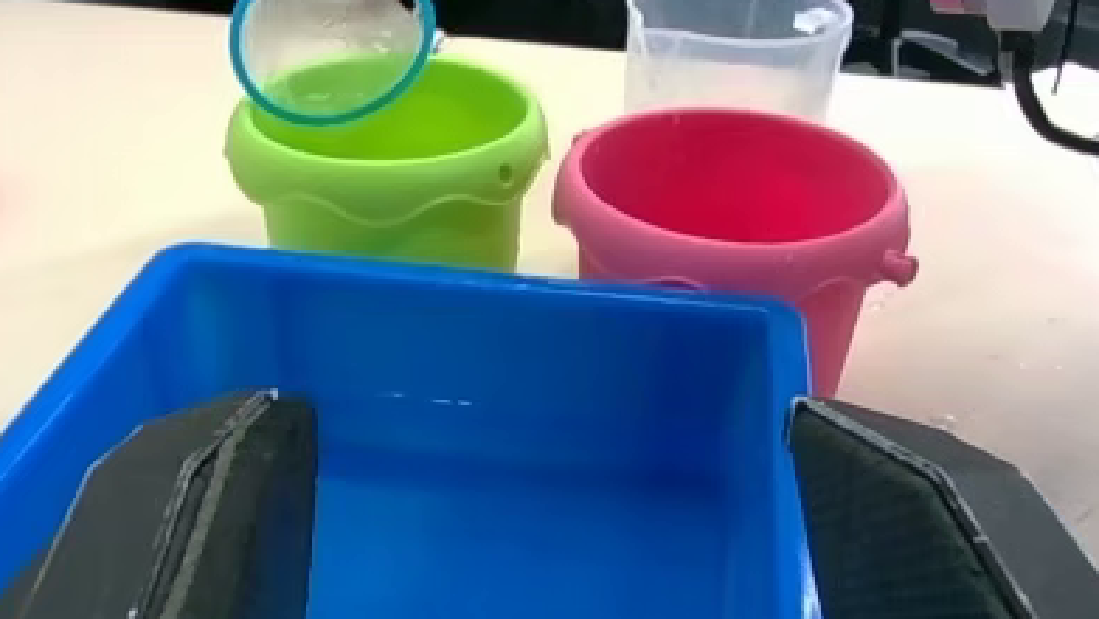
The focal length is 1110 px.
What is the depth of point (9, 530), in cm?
23.5
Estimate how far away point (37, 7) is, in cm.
74.1
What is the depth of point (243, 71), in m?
0.358
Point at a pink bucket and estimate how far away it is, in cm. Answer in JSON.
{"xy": [729, 201], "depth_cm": 35.2}
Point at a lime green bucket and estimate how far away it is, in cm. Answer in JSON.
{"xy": [423, 181], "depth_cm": 33.6}
